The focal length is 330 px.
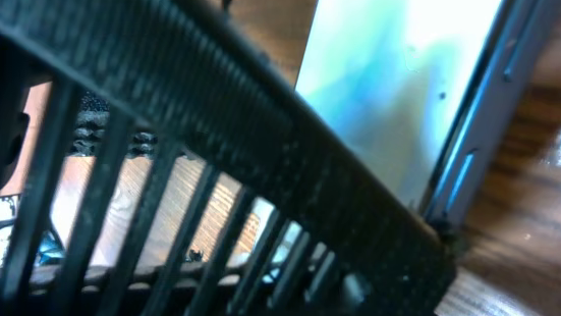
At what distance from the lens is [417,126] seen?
85 mm

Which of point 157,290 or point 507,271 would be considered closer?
point 157,290

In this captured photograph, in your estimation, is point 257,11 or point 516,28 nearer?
point 516,28

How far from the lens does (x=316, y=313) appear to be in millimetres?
63

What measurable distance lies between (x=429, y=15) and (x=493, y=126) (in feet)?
0.106

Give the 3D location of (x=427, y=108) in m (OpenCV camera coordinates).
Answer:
(0.037, -0.013, 0.083)

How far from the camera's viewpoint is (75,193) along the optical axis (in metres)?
0.434

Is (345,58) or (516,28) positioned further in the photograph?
(345,58)

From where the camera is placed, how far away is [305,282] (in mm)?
65

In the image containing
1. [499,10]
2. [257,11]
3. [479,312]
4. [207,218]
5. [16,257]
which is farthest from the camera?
[207,218]

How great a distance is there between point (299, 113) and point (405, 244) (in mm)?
32

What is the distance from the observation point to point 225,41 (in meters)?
0.041

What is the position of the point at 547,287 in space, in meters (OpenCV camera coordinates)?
(0.068, 0.033, 0.082)

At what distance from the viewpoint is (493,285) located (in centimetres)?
9.1

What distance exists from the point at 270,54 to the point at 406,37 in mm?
73

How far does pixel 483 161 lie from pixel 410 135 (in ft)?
0.068

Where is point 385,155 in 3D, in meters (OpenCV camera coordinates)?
(0.029, -0.001, 0.092)

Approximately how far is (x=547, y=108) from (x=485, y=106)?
15mm

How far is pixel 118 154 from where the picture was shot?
0.046 metres

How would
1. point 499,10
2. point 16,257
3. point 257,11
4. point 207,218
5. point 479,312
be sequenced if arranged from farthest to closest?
point 207,218
point 257,11
point 479,312
point 499,10
point 16,257

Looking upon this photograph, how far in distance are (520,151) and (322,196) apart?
0.208 feet

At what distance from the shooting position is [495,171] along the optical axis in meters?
0.088

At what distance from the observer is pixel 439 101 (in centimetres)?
8.1
